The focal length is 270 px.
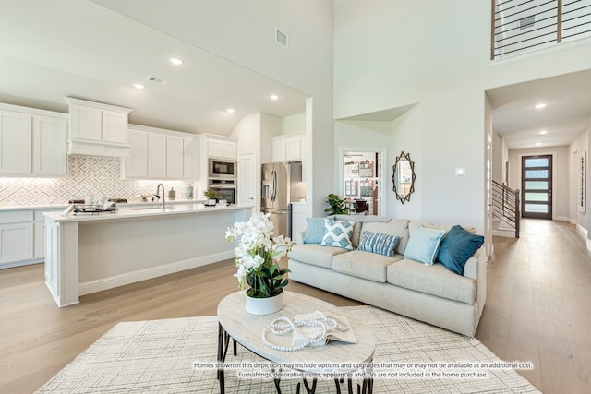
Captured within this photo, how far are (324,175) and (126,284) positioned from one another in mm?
3644

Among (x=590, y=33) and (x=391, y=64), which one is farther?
(x=391, y=64)

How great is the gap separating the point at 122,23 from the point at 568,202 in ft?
41.8

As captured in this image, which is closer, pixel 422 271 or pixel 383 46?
pixel 422 271

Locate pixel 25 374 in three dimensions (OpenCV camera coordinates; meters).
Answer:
(-1.78, 1.17, 1.78)

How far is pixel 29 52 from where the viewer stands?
3375 millimetres

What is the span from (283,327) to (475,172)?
3.93 metres

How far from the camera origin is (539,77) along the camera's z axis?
359cm

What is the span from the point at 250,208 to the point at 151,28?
278 centimetres

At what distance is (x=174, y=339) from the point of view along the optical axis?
2.19 meters

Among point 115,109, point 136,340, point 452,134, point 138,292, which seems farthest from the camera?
point 115,109

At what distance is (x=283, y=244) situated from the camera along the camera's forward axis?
69.0 inches

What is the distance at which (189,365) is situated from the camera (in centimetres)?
188

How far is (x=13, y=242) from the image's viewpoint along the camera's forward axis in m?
4.10

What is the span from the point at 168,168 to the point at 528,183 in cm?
1216

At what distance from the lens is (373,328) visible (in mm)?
2373

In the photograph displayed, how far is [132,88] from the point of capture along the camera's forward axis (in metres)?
4.73

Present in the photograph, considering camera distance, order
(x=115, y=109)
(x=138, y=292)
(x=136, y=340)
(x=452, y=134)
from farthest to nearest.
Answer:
(x=115, y=109) → (x=452, y=134) → (x=138, y=292) → (x=136, y=340)

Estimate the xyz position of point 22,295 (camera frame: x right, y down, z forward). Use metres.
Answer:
(-3.07, 1.11, 3.04)

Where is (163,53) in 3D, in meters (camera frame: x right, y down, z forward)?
(-1.70, -1.86, 3.48)

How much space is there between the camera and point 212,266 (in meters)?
4.13

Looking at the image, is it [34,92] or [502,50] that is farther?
[502,50]

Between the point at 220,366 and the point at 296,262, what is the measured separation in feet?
6.38
